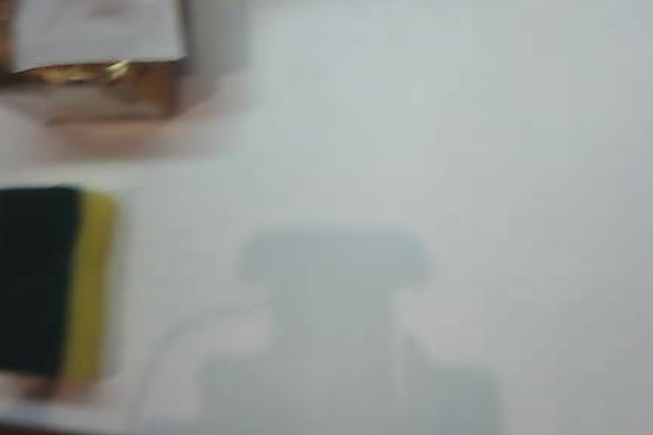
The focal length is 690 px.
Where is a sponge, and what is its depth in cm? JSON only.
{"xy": [40, 304], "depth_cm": 36.3}
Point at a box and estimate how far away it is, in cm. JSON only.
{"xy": [121, 88], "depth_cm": 34.8}
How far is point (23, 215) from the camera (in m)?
0.378
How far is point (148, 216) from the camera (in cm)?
38.1
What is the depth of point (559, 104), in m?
0.304
